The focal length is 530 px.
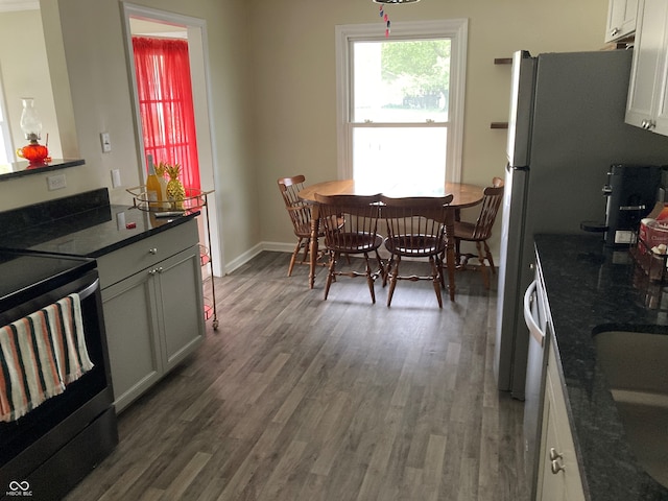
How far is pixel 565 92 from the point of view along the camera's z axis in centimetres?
233

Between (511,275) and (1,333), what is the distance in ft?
7.07

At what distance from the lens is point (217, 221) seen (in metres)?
4.64

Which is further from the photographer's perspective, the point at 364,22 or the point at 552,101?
the point at 364,22

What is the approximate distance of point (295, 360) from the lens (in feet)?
10.6

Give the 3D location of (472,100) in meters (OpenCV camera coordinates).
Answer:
(1.19, -1.29, 4.62)

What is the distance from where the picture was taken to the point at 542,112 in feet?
7.77

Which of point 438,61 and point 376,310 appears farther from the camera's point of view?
point 438,61

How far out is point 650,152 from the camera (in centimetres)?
232

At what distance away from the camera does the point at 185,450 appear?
7.95 feet

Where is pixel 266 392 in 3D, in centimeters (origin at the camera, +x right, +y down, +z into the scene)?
(-36, 77, 288)

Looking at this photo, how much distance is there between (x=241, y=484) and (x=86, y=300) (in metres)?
0.99

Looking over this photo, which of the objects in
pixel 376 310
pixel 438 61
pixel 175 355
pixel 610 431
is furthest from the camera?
pixel 438 61

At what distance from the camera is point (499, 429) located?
2525 mm

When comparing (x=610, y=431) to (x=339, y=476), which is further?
(x=339, y=476)

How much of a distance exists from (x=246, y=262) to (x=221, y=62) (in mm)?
1829

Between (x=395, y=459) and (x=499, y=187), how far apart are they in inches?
95.4

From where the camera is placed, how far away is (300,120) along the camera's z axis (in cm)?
512

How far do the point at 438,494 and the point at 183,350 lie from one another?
1617 mm

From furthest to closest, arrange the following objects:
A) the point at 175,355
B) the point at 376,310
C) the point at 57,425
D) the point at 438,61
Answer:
1. the point at 438,61
2. the point at 376,310
3. the point at 175,355
4. the point at 57,425

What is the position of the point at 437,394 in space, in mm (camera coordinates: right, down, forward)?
(552, 763, 2844)

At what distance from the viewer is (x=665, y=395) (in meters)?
1.61

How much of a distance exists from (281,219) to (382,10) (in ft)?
7.11
